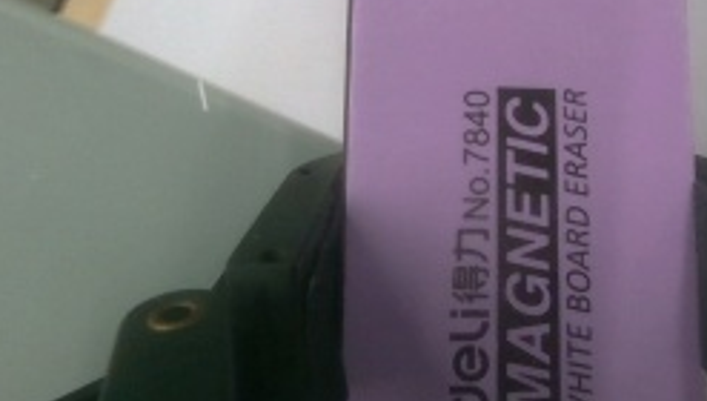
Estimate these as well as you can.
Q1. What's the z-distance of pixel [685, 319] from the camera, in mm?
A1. approximately 74 millimetres

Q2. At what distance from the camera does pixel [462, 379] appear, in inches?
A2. approximately 3.0 inches

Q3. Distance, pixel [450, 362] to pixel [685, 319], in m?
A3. approximately 0.030 metres

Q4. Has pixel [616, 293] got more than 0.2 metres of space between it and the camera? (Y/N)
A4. N

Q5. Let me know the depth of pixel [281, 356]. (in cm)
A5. approximately 6.9 centimetres

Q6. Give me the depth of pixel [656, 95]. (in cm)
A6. approximately 7.7 centimetres

